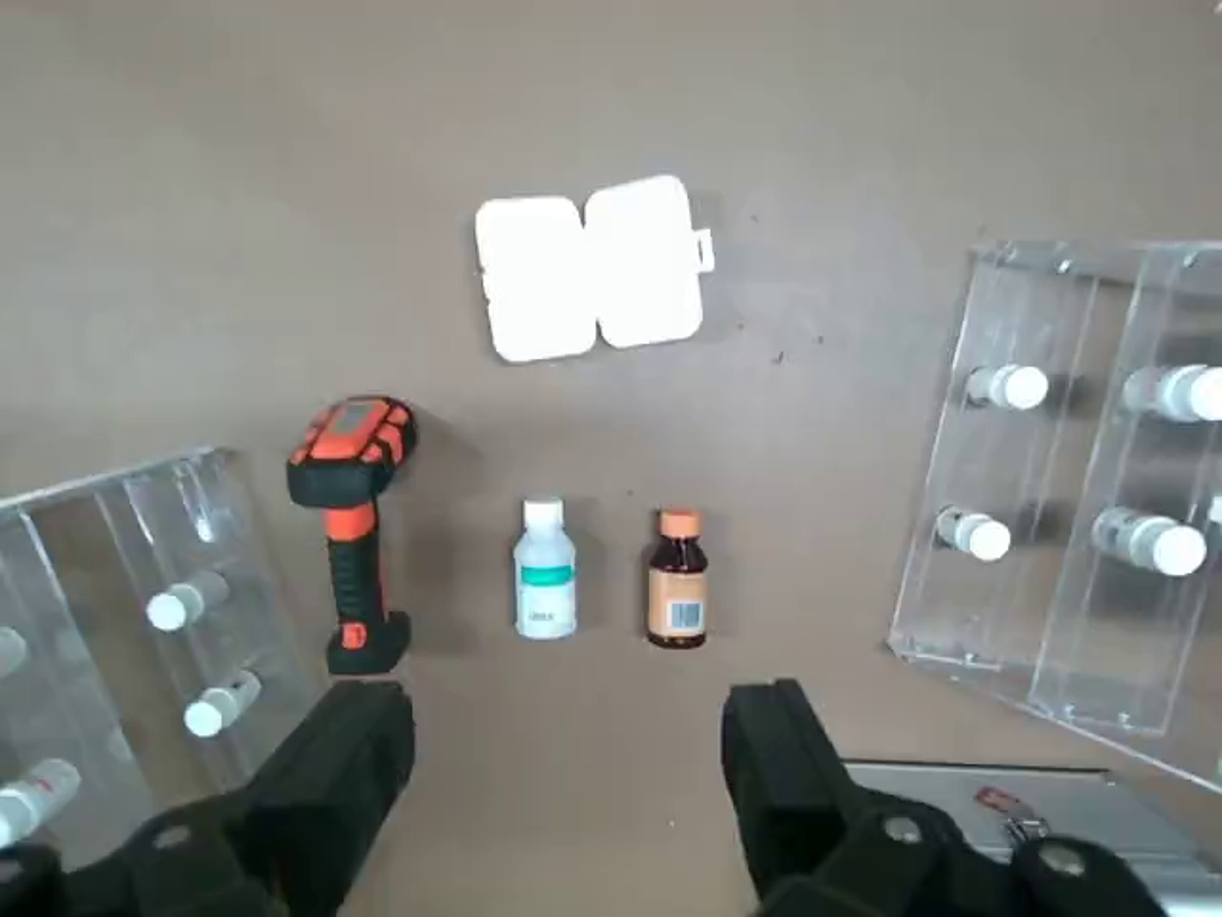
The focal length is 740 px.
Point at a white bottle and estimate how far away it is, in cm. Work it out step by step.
Location: (545, 554)
Edge pixels: (543, 499), (546, 638)
Size in pixels = sqrt((546 - 543)**2 + (638 - 499)**2) = 139 px
Real size ~ 10.1 cm
Depth = focal length * real size / size in pixels = 740 * 10.1 / 139 = 53.8 cm
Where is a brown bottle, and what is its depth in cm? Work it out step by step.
Location: (676, 564)
Edge pixels: (676, 648), (679, 511)
Size in pixels = sqrt((679 - 676)**2 + (648 - 511)**2) = 137 px
Real size ~ 10.1 cm
Depth = focal length * real size / size in pixels = 740 * 10.1 / 137 = 54.6 cm
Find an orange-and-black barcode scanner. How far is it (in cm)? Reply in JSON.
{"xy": [354, 447], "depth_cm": 48.0}
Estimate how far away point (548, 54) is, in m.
0.52
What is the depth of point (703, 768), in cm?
59.7
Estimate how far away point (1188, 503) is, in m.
0.55
